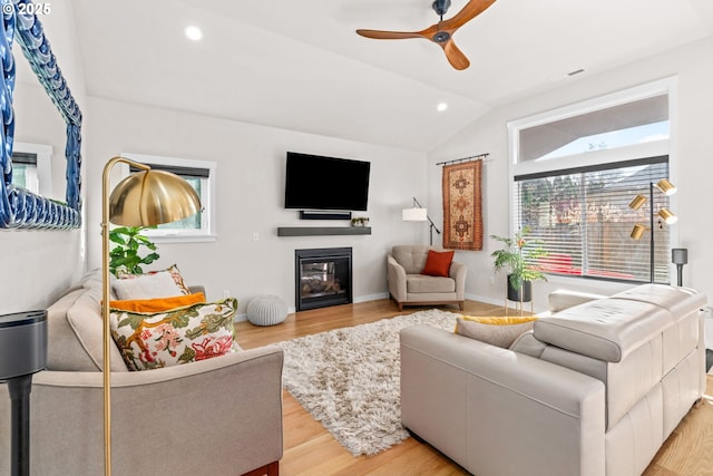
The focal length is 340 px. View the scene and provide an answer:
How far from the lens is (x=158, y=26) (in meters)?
2.91

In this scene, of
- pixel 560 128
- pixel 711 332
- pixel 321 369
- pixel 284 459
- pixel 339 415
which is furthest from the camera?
pixel 560 128

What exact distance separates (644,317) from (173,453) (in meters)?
1.93

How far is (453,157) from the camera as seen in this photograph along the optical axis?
18.7 feet

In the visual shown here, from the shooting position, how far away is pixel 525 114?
15.5ft

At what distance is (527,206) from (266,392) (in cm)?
455

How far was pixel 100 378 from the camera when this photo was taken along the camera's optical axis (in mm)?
1147

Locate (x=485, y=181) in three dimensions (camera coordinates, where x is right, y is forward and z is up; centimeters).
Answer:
(200, 523, 88)

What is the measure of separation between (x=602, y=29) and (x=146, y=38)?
4.20 meters

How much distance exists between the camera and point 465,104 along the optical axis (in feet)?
16.3

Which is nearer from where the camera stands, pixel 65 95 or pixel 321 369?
pixel 65 95

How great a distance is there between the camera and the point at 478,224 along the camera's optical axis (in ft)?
17.3

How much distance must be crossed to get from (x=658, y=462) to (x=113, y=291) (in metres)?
3.21

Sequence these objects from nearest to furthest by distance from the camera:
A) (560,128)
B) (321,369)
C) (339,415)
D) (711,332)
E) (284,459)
1. (284,459)
2. (339,415)
3. (321,369)
4. (711,332)
5. (560,128)

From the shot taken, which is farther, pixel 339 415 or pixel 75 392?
pixel 339 415

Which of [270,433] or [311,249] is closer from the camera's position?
[270,433]

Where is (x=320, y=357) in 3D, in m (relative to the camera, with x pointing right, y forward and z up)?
(-0.33, 3.04, -1.07)

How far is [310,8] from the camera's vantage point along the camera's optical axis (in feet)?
9.32

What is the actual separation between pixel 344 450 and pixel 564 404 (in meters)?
1.17

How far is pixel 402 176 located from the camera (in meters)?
5.91

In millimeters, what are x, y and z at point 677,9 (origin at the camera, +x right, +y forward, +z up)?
(2787, 2920, 1980)

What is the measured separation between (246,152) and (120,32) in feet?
5.61

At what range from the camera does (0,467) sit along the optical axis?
1014 mm
